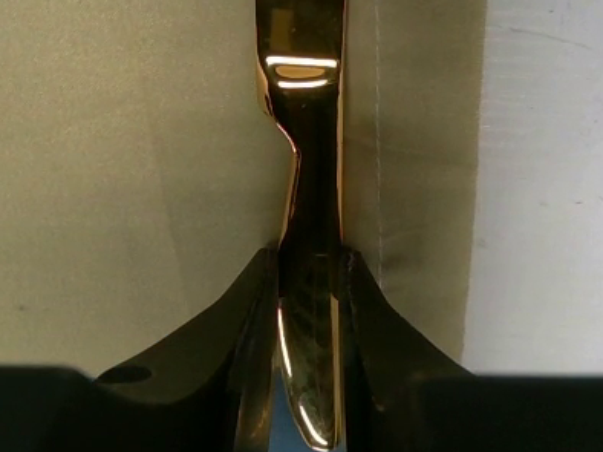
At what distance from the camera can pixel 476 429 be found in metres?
0.032

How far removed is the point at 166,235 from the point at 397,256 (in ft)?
0.187

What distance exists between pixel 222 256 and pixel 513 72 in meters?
0.081

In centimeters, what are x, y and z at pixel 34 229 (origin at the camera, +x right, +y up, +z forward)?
(-6.6, -0.1, 15.1)

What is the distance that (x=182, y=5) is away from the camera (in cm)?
12.1

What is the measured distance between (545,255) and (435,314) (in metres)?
0.032

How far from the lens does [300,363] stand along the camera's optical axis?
0.511ft

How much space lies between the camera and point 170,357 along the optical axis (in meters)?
0.085

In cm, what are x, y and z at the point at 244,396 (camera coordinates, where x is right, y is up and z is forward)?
(-0.7, -2.2, 8.0)

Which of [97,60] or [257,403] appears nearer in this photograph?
[257,403]

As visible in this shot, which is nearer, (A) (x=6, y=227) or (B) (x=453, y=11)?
(B) (x=453, y=11)

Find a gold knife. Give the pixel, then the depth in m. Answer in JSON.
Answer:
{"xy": [303, 51], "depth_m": 0.121}

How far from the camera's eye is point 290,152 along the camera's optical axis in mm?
135

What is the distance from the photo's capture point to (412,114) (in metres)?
0.128

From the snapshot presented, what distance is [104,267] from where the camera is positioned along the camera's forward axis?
15.6 cm

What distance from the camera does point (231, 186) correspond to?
5.54 inches

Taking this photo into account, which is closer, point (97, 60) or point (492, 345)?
point (97, 60)

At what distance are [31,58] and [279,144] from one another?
56 mm
